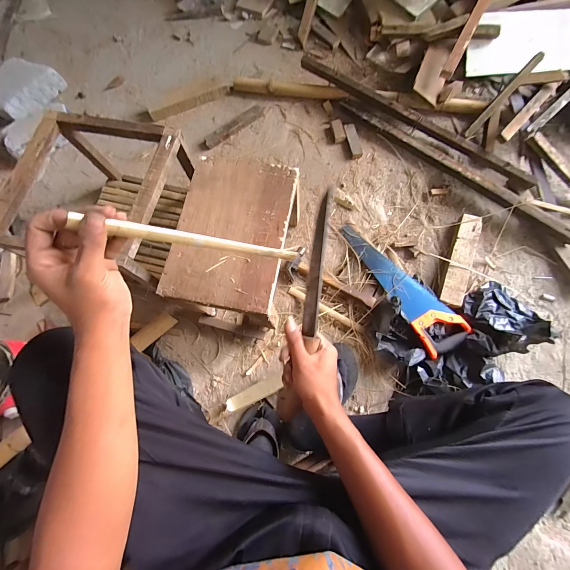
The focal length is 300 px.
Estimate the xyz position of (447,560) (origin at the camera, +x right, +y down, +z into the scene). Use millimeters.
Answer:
(168, 284, 304)

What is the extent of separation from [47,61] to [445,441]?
166.0 centimetres

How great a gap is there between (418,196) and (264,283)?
22.74 inches

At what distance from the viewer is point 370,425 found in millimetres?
556

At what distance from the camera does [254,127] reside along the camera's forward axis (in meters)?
0.930

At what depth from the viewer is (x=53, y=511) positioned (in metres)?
0.278

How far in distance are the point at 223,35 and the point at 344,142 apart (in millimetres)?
651

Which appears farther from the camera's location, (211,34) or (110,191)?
(211,34)

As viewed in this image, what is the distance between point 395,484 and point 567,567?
2.107ft

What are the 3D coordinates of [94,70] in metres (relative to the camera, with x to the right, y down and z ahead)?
(-0.678, -0.767, 1.054)

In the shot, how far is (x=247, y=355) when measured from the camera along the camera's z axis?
0.769 metres

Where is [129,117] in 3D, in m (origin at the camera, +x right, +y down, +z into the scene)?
(-0.515, -0.555, 0.977)

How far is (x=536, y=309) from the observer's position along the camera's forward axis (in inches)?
30.36

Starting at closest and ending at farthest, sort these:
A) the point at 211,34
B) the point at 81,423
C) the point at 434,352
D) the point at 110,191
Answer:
the point at 81,423
the point at 434,352
the point at 110,191
the point at 211,34

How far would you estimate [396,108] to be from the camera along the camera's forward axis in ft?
2.813

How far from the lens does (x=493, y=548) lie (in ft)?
1.252

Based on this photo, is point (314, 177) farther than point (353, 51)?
No

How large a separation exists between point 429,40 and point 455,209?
51.5cm

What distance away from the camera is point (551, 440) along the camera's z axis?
42.2cm

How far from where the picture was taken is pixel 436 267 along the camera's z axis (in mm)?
804

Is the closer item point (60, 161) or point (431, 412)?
point (431, 412)

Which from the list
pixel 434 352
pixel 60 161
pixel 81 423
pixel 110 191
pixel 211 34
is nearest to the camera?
pixel 81 423

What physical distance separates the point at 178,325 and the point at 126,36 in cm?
111.6
